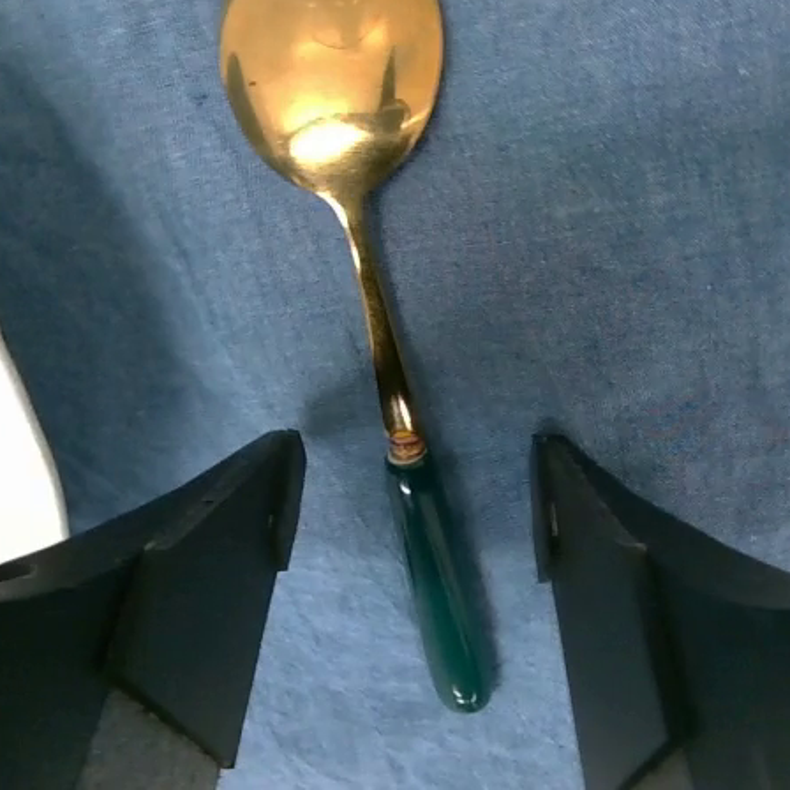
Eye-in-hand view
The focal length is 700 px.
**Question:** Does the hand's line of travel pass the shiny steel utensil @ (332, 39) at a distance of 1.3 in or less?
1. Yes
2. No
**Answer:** 2

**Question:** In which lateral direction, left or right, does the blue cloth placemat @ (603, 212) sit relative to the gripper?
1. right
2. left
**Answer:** 1

